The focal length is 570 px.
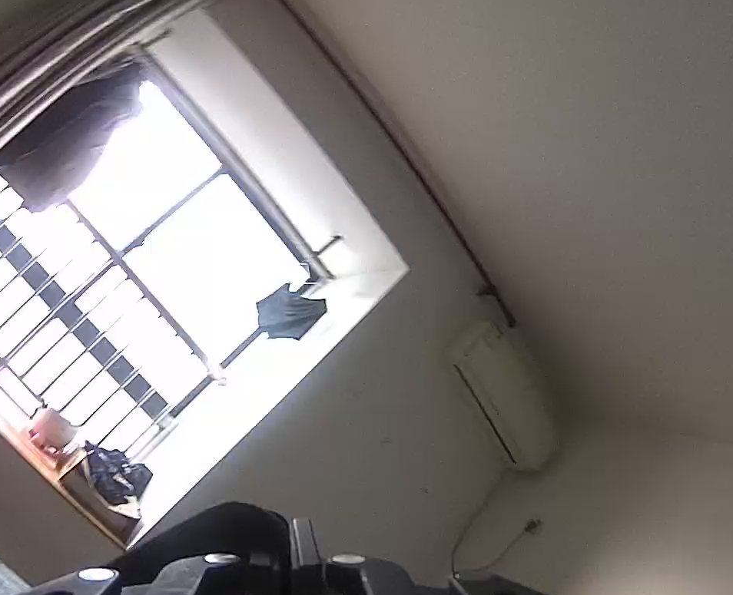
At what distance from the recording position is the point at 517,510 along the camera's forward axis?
2.616 metres

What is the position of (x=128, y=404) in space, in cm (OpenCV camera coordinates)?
(-113.5, 49.7, 256.5)

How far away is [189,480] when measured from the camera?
6.870ft

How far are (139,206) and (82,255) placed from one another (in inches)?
14.45

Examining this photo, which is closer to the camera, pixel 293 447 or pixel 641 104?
pixel 641 104

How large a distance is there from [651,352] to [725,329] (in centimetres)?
40.4

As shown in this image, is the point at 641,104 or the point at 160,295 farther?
the point at 160,295

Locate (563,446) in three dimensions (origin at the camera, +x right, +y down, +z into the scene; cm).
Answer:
(103.2, 72.2, 278.4)

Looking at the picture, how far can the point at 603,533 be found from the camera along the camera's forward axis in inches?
87.39

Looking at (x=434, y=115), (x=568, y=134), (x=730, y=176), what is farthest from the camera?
(x=434, y=115)

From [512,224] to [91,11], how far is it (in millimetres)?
1802

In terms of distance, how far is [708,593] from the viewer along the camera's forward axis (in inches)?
65.33

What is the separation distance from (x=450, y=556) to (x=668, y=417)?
4.089ft

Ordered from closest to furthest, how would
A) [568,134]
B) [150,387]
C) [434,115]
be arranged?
[568,134] → [434,115] → [150,387]

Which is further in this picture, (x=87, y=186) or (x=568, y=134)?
(x=87, y=186)

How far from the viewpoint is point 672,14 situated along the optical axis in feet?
4.103

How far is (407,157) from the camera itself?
2.489m

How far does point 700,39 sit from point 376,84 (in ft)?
4.372

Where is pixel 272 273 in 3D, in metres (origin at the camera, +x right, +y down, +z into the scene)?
(-0.487, -0.128, 2.997)

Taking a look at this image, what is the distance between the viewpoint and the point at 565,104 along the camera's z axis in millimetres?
1746

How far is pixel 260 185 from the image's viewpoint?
273.3 centimetres

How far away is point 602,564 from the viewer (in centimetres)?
207.8

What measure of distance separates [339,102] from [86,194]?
1.249 m
